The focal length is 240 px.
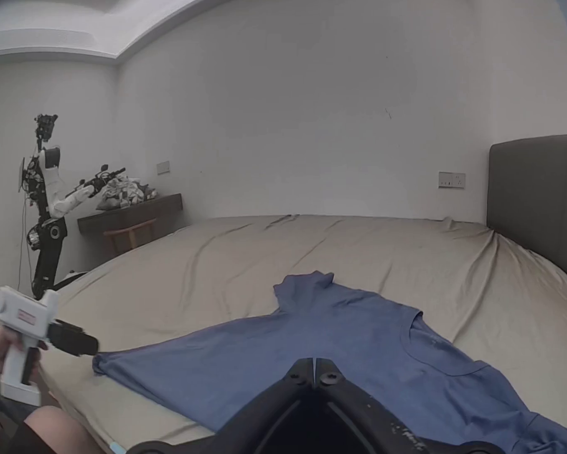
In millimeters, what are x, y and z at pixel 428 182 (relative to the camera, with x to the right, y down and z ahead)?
(852, -292, 1234)

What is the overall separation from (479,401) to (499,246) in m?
0.861

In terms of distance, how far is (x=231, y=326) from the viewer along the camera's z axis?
0.467 m

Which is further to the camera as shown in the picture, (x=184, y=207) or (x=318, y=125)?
(x=184, y=207)

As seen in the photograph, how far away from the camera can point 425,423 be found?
18.5 cm

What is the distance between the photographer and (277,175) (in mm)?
1572

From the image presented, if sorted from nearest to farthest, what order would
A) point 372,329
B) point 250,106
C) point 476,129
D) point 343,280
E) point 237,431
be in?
point 237,431 → point 372,329 → point 343,280 → point 476,129 → point 250,106

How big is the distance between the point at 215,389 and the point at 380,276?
510mm

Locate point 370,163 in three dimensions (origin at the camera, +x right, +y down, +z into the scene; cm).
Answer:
(51.1, -39.3, 134.1)

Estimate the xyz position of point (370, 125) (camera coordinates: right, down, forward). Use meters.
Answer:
(0.499, -0.622, 1.285)

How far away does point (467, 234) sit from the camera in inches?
36.15

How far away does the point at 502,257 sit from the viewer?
0.622 metres

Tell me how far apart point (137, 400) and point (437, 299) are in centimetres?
65.4

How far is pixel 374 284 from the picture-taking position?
0.583 meters

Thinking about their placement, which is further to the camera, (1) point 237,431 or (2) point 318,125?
(2) point 318,125

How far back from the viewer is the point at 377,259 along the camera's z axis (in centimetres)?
74.5

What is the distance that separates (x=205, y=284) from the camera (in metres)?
0.694

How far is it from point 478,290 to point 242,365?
0.592 meters

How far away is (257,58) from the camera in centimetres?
142.2

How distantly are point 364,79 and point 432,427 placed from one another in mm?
1589

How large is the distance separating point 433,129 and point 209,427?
1590mm

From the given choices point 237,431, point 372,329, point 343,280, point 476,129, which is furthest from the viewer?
point 476,129
